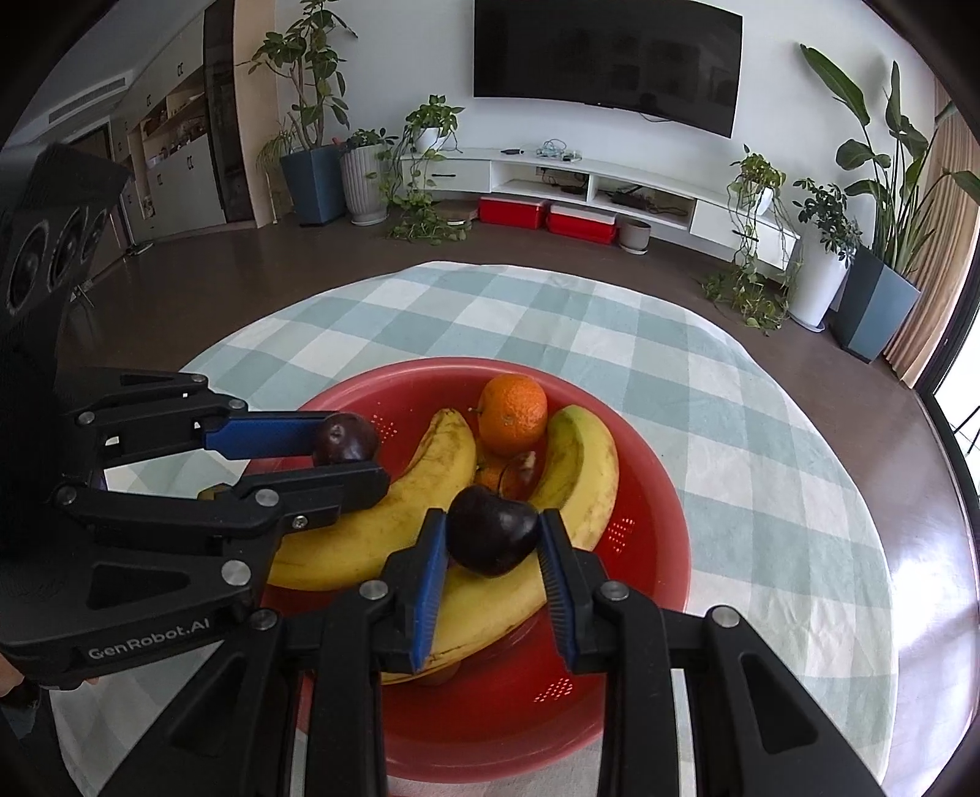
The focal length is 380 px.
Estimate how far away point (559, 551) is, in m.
0.093
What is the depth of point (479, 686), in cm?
13.0
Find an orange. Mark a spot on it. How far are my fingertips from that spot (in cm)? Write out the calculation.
Where the fingertips would meet: at (494, 529), depth ≈ 12.9 cm
Orange: at (512, 408), depth ≈ 16.7 cm
Ahead = object depth - fingertip depth = 16.7 - 12.9 = 3.8 cm
Right of the fingertips ≈ 0.8 cm
Down from the fingertips ≈ -4.5 cm
Distance = √(ahead² + right² + down²) = √(3.8² + 0.8² + (-4.5)²) = 5.9 cm
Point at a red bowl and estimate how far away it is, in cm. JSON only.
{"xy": [512, 712], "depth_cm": 10.6}
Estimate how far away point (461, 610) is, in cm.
11.2
